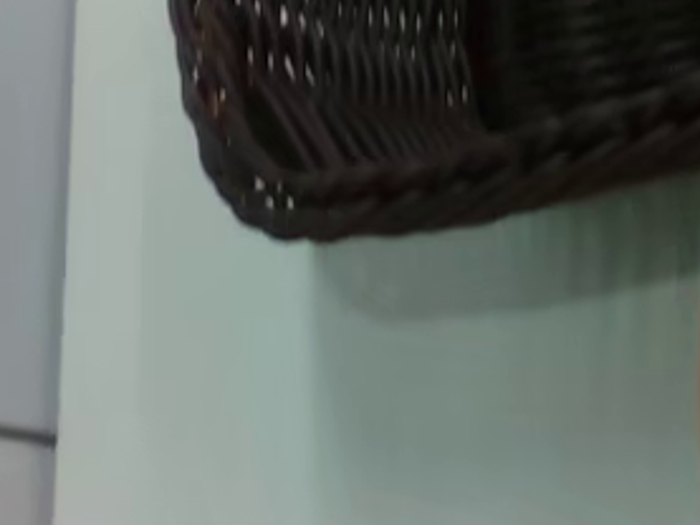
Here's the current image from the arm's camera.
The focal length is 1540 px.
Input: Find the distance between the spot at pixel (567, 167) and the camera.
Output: 32.2 centimeters.
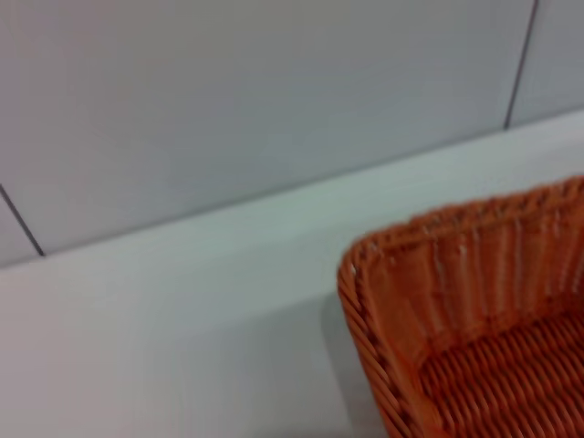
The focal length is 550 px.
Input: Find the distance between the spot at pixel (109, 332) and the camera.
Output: 39.4 centimeters.
